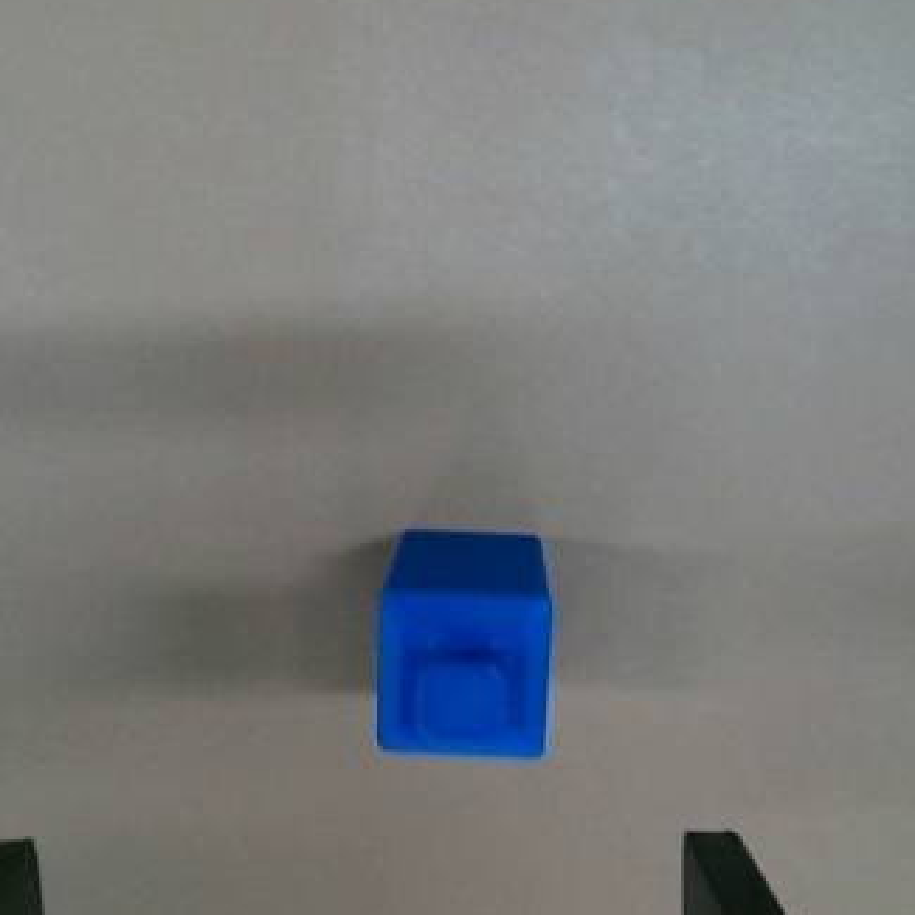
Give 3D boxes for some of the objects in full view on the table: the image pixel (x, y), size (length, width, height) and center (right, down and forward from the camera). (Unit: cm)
blue block: [465, 617], [4.6, 4.5, 7.5], [0.3, 4.9, 31.7] cm

